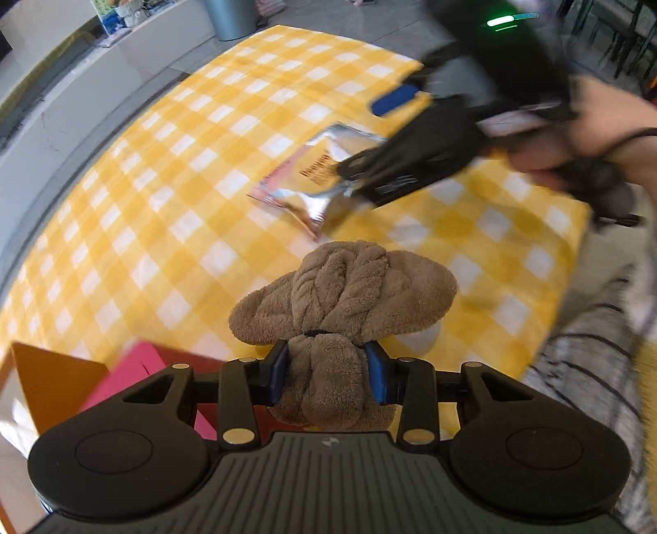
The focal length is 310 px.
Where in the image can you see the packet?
(312, 180)

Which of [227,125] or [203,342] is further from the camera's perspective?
[227,125]

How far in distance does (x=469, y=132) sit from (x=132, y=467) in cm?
15.5

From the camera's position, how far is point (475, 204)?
24.1cm

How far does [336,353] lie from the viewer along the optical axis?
12.2cm

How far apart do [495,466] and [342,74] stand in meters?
0.391

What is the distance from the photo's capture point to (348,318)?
0.435ft

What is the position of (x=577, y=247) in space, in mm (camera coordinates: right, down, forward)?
(233, -26, 219)

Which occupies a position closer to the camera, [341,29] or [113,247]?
[113,247]

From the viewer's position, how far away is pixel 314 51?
1.134ft

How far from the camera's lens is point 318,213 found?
0.749 feet

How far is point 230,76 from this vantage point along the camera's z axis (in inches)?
13.51

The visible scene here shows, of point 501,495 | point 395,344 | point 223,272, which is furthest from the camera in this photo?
point 223,272

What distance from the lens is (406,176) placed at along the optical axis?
140 mm

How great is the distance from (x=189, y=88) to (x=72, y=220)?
0.793 ft

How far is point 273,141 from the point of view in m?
0.284

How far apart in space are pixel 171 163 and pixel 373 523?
35.1 cm

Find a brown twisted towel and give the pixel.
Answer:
(345, 288)

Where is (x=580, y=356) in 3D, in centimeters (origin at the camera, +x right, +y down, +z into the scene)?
(19.4, 6.3, 17.2)
